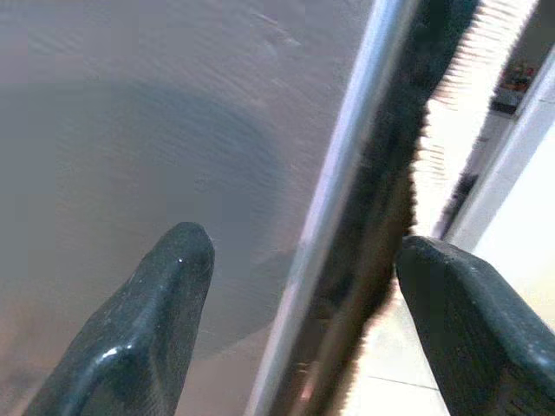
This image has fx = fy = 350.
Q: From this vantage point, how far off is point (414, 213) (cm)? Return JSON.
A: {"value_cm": 11.1}
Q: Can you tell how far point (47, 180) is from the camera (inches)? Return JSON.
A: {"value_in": 5.3}
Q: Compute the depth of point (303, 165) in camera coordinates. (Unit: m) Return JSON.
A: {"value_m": 0.115}
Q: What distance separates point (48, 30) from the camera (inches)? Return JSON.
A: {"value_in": 4.1}
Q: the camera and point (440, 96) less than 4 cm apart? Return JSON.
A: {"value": false}
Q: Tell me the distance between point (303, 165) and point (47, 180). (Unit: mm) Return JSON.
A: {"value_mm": 98}
